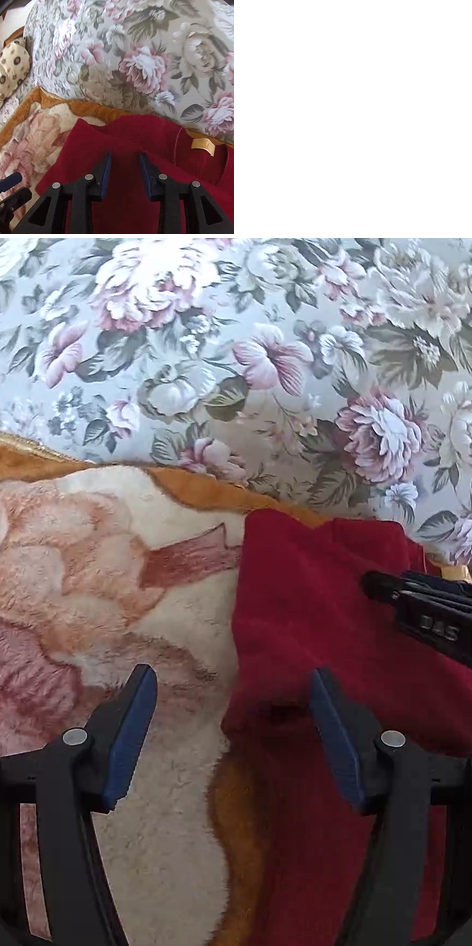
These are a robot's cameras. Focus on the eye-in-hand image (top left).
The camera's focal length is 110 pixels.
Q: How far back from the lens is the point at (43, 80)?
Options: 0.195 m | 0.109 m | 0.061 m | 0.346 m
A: 0.346 m
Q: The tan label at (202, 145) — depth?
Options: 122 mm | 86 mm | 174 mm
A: 122 mm
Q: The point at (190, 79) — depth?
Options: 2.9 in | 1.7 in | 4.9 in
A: 4.9 in
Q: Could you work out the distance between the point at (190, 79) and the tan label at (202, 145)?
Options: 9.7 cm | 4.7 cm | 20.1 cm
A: 9.7 cm
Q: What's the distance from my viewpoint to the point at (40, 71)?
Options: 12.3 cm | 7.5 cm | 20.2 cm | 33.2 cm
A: 33.2 cm
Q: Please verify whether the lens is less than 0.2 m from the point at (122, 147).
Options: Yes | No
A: Yes
